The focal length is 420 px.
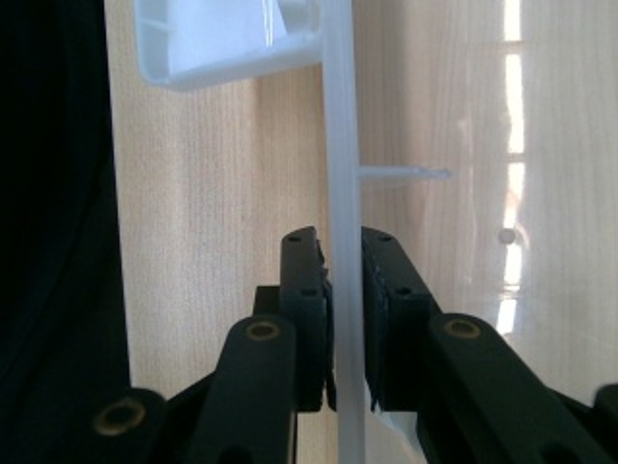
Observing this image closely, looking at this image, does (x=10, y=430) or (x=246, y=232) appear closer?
(x=246, y=232)

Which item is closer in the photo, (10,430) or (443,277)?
(443,277)

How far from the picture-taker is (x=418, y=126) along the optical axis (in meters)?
0.17

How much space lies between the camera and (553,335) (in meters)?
0.17

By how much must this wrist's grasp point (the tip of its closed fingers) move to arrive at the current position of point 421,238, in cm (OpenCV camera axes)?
(3.9, -0.4, 5.9)

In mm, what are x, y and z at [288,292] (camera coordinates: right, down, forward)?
(-4, 11, 75)

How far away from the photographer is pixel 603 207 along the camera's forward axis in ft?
0.56

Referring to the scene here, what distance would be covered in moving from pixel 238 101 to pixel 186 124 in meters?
0.02

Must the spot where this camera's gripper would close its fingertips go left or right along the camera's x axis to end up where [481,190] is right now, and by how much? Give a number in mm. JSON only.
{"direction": "right", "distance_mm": 63}

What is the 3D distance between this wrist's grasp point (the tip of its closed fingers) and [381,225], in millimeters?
63

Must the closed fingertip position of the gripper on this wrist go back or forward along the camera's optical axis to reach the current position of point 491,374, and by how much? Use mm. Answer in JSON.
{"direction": "back", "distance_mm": 57}

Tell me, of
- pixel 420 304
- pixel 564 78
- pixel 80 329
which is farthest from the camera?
pixel 80 329

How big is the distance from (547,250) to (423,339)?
131 millimetres

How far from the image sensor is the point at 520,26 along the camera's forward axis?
0.540 ft

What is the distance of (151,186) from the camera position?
0.557 feet

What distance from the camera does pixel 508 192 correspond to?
0.558 feet

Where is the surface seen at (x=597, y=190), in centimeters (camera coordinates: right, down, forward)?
(11.6, -1.7, 17.0)

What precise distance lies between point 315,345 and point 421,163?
0.12 m

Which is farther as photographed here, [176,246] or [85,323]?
[85,323]

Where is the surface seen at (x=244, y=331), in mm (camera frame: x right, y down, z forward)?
(-10, 16, 67)

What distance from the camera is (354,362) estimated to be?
7.5cm

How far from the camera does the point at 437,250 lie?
17.2cm

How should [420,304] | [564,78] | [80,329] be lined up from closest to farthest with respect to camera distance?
1. [420,304]
2. [564,78]
3. [80,329]

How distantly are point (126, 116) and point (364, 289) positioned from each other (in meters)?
0.13

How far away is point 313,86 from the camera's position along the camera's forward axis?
0.17 metres

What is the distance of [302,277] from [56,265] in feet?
0.62

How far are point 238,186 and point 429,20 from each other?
0.10 m
